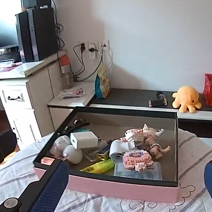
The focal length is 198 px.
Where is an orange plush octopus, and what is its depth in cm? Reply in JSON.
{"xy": [186, 99], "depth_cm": 121.0}
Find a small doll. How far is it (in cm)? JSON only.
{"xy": [157, 146], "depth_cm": 42.2}
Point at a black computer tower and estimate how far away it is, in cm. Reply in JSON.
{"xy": [36, 33], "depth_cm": 113.0}
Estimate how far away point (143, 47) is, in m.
1.391
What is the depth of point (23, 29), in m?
1.096
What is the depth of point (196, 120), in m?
1.167
